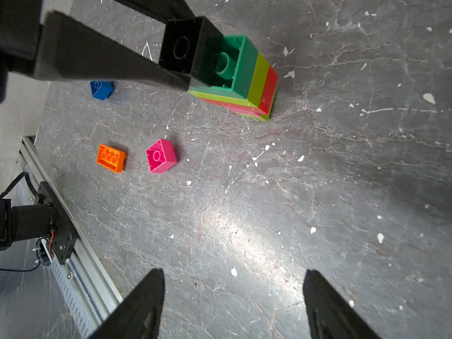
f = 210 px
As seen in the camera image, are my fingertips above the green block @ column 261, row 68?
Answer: no
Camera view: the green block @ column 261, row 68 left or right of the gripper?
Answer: right
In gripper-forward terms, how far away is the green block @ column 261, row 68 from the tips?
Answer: 109 millimeters
